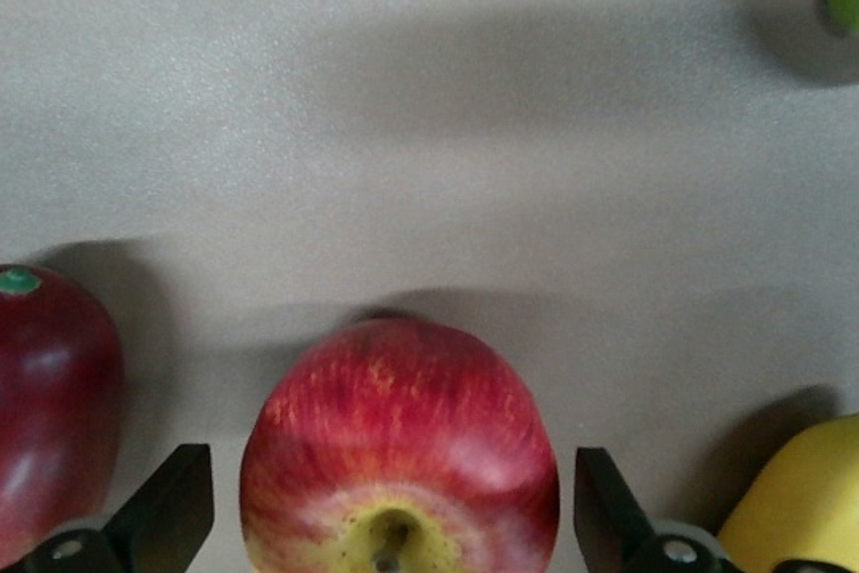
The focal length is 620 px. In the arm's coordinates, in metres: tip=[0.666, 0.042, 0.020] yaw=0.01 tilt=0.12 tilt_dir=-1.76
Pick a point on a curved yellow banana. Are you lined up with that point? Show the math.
Curved yellow banana: at (845, 495)
Spot straight below the gripper: (392, 480)
Gap right in the image ~ 0.117 m
Gap up in the image ~ -0.002 m
Image right, in the arm's axes = (cos(yaw), sin(yaw)) = (cos(0.01), sin(0.01)) = (1.000, 0.010)
Image up, in the arm's axes = (-sin(yaw), cos(yaw)) = (-0.010, 1.000)
Move = gap right * image right + gap up * image up = 0.117 * (1.000, 0.010) + (-0.002) * (-0.010, 1.000) = (0.117, -0.001) m
Goal = tip + move = (0.666, 0.042) + (0.117, -0.001) = (0.783, 0.041) m
Length of the move = sqrt(0.117**2 + (-0.001)**2) = 0.117 m
Lined up (within 0.02 m)? 0.117 >= 0.02, so no
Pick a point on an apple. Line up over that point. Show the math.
Apple: at (400, 498)
Spot straight below the gripper: (392, 480)
Gap right in the image ~ 0.005 m
Gap up in the image ~ 0.022 m, after correcting for the viewing angle (in raw pixels, the point is below the landing spot)
Image right, in the arm's axes = (cos(yaw), sin(yaw)) = (cos(0.01), sin(0.01)) = (1.000, 0.010)
Image up, in the arm's axes = (-sin(yaw), cos(yaw)) = (-0.010, 1.000)
Move = gap right * image right + gap up * image up = 0.005 * (1.000, 0.010) + 0.022 * (-0.010, 1.000) = (0.005, 0.022) m
Goal = tip + move = (0.666, 0.042) + (0.005, 0.022) = (0.671, 0.064) m
Length of the move = sqrt(0.005**2 + 0.022**2) = 0.023 m
Lined up already (within 0.02 m)? 0.023 >= 0.02, so no
